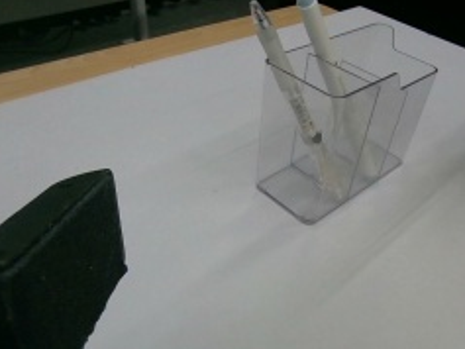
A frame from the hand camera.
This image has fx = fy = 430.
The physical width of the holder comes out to 6 inches.
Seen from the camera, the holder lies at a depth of 11 inches.
